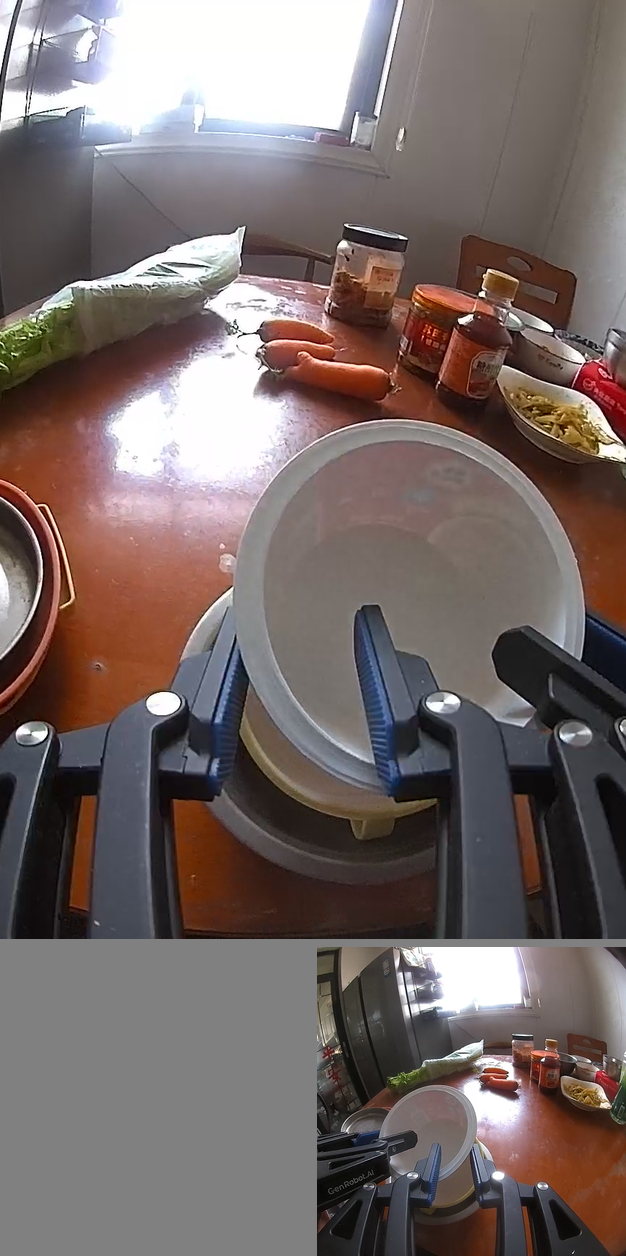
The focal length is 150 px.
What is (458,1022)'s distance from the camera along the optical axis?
138.0 centimetres

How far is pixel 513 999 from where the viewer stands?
1175 millimetres

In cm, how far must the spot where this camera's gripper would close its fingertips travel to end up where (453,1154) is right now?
2.7

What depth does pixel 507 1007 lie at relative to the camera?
4.009 feet

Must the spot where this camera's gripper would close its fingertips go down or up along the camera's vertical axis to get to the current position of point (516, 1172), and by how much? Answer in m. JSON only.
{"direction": "down", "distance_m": 0.065}

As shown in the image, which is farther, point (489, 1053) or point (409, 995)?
point (489, 1053)

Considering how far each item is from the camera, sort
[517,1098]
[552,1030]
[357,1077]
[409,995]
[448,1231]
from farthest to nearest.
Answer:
1. [357,1077]
2. [552,1030]
3. [409,995]
4. [517,1098]
5. [448,1231]

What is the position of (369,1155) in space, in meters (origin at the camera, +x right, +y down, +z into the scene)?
(-0.063, 0.033, 0.070)

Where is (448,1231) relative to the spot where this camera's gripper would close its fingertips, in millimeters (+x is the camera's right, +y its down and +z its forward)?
(-12, 121, 4)

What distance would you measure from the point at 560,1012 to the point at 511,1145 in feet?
4.681

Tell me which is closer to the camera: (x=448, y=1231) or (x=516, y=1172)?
(x=448, y=1231)

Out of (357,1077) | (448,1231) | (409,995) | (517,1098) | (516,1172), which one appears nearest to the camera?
(448,1231)

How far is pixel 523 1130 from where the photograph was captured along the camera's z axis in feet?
0.923

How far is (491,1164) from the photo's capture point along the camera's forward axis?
96mm

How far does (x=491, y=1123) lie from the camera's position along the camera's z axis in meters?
0.311

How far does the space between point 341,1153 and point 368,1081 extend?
1.705 m

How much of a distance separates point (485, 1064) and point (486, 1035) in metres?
0.877

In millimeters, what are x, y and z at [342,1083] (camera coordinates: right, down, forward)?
(-1492, -244, 1218)

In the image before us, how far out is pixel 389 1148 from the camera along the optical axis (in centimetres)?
10.6

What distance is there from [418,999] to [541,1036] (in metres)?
1.134

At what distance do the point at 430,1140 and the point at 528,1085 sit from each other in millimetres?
375

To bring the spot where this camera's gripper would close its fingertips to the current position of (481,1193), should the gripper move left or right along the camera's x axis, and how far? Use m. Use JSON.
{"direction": "right", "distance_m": 0.019}

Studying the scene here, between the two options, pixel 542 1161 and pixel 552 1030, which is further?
pixel 552 1030

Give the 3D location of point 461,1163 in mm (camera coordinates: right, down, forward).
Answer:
(-7, 49, 108)

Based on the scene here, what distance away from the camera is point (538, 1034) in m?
1.206

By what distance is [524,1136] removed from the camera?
268 mm

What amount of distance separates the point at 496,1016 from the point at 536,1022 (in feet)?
1.279
